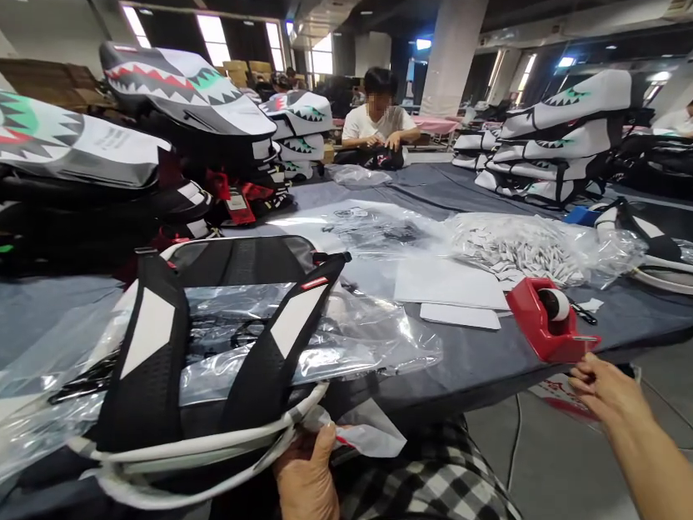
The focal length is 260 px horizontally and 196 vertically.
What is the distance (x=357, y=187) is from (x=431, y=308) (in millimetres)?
984

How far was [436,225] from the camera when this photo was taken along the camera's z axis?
0.931 m

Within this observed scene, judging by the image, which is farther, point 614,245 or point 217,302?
point 614,245

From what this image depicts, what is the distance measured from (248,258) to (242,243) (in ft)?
0.215

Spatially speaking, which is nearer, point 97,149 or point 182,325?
point 182,325

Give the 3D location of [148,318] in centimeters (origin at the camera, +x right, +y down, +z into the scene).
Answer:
(-28.0, 11.1, 40.6)

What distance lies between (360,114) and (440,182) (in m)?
0.846

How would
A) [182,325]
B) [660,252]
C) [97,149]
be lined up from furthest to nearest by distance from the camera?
[97,149]
[660,252]
[182,325]

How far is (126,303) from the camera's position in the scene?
0.461 meters

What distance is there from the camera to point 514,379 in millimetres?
438

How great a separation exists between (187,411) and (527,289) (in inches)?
23.95

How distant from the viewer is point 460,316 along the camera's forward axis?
0.536 meters

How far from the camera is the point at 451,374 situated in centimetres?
42.3

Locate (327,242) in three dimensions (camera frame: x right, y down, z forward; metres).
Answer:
(-0.055, -0.069, 0.813)

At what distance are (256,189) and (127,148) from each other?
0.327 m

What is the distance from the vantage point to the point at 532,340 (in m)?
0.465

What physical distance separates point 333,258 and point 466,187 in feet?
3.703

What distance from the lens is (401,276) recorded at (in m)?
0.659

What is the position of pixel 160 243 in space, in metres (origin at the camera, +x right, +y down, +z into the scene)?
(-0.437, -0.053, 0.678)

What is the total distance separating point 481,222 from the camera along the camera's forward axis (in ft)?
2.563

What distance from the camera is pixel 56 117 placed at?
69.3cm

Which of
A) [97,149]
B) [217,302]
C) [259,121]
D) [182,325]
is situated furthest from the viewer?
[259,121]

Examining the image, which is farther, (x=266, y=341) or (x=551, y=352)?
(x=551, y=352)
